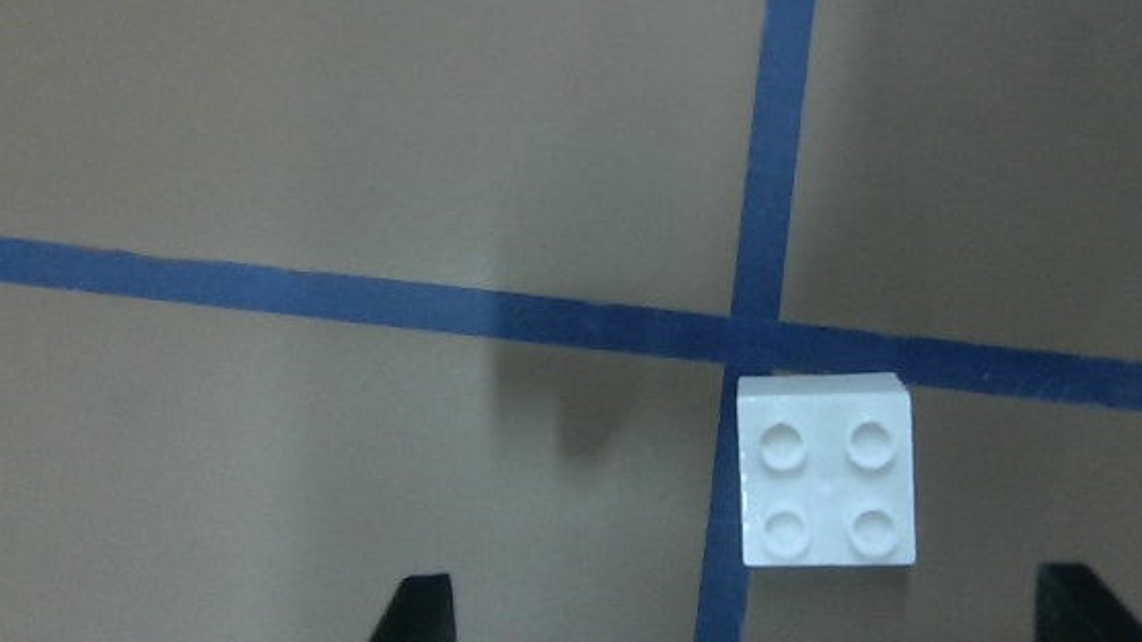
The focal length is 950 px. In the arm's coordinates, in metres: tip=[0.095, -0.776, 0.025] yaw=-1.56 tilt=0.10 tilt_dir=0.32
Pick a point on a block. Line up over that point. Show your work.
Block: pixel (826, 439)
Where the gripper would land: (732, 535)
Gap right in the picture ≈ 0.013 m
Gap up in the picture ≈ 0.029 m
Picture right, in the arm's axes = (cos(yaw), sin(yaw)) = (cos(-1.56), sin(-1.56)) = (0.011, -1.000)
Picture up, in the arm's axes = (-sin(yaw), cos(yaw)) = (1.000, 0.011)
Move = gap right · picture right + gap up · picture up = 0.013 · (0.011, -1.000) + 0.029 · (1.000, 0.011) = (0.029, -0.013) m
New position = tip + move = (0.095, -0.776) + (0.029, -0.013) = (0.124, -0.789) m
Length of the move = √(0.029² + (-0.013)²) = 0.032 m
Already lined up (within 0.02 m)? 0.032 ≥ 0.02, so no
